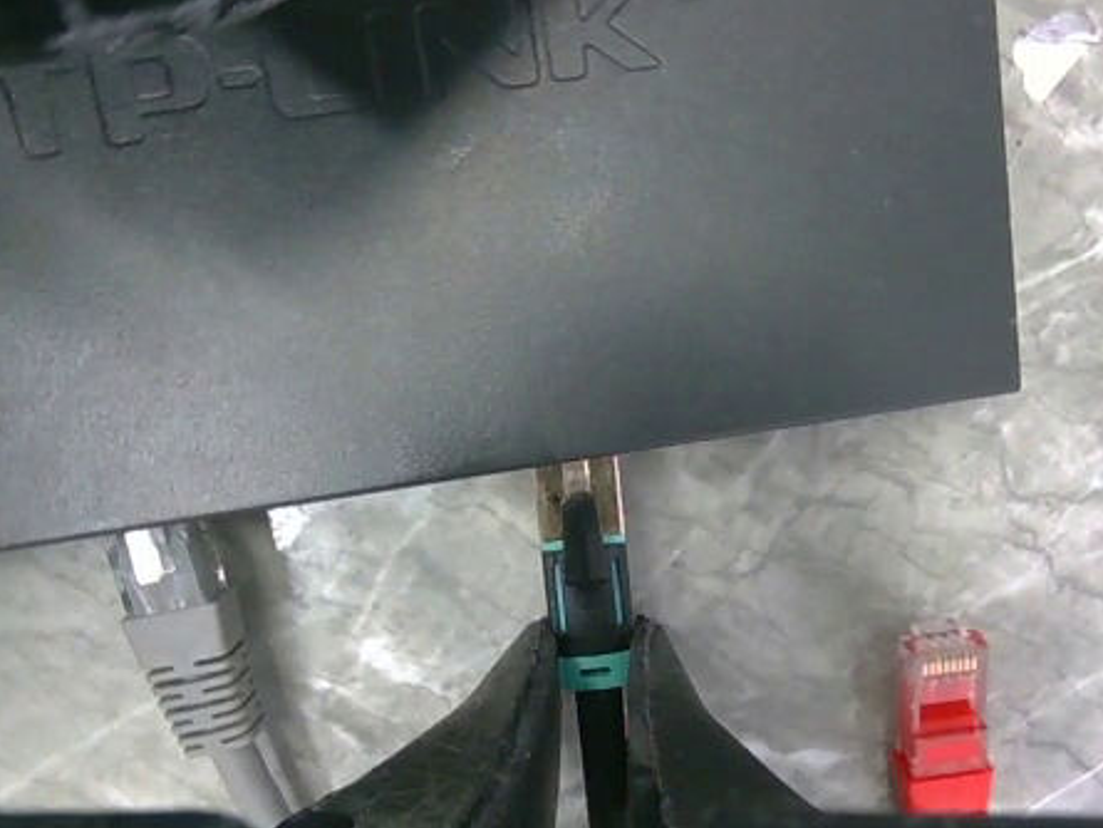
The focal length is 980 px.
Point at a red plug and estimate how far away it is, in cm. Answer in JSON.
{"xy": [943, 772], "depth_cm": 14.9}
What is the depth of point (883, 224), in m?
0.12
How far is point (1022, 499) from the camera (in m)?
0.15
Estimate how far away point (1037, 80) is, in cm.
14.0
